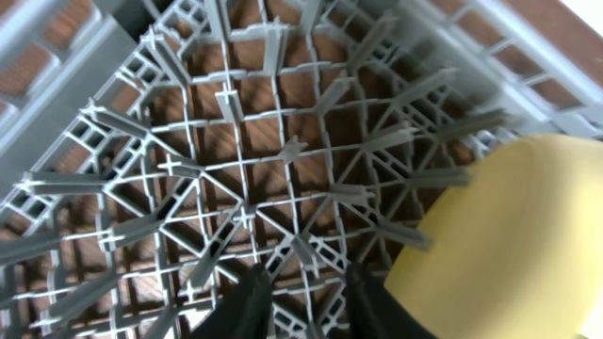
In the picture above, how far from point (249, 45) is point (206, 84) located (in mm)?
52

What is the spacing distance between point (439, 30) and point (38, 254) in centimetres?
35.8

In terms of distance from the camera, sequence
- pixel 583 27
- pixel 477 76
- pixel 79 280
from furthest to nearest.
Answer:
1. pixel 583 27
2. pixel 477 76
3. pixel 79 280

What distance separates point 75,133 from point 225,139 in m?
0.12

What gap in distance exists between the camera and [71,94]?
22.3cm

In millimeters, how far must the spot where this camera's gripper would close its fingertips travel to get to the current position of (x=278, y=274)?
180

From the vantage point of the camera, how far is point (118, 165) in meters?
0.25

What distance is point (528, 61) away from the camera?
0.23 meters

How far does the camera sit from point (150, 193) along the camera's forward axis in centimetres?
24.6

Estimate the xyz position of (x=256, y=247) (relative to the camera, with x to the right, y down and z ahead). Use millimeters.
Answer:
(-40, 65, 259)

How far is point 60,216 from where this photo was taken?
0.24 meters

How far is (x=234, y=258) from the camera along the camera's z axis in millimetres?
258

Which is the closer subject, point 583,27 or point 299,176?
point 299,176

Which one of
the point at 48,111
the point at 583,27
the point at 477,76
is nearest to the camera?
the point at 48,111

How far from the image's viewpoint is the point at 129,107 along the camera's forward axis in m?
0.25

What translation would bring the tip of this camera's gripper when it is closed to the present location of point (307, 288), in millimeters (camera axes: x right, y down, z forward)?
(4, 67, 165)

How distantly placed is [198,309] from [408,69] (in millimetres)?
286

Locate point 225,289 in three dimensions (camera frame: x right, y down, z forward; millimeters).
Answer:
(-66, 101, 258)

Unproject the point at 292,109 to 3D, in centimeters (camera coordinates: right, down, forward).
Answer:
(-1.0, -5.3, 26.9)

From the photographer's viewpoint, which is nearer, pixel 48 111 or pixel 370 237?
pixel 48 111

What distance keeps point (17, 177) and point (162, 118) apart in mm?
113

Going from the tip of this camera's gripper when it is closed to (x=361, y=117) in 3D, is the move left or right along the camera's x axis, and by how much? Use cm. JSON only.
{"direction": "right", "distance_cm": 5.3}

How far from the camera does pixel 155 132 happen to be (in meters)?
0.25

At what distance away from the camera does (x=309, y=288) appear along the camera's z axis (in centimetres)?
26.1

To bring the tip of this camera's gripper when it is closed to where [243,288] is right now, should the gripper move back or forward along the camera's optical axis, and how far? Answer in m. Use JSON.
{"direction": "back", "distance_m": 0.020}

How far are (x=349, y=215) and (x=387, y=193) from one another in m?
0.04
